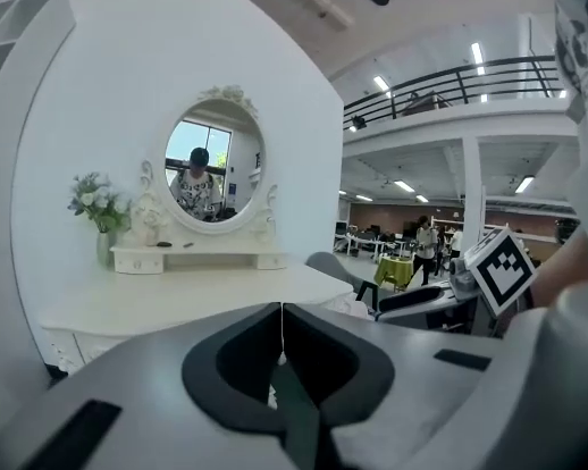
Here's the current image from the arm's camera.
Prompt: Check if the surface at x=179, y=229 is closer to camera than the surface at x=358, y=168. Return a boolean.
Response: true

Prompt: Which is closest to the camera between the surface at x=343, y=92 and the surface at x=326, y=248? Answer in a sentence.
Response: That would be the surface at x=326, y=248.

Prompt: I'm wondering how far the surface at x=234, y=134 is from the surface at x=343, y=92. Tell me briefly.
Response: About 516.4 cm apart.

